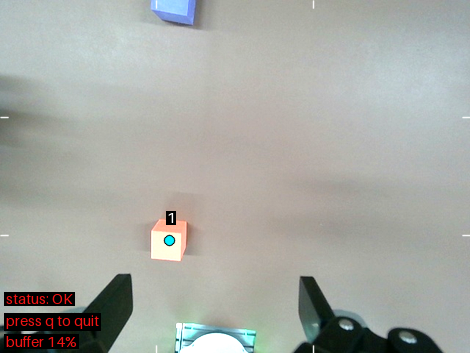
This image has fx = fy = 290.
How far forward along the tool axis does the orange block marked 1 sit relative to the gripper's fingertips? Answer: 400 millimeters
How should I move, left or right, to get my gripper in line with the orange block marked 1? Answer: left
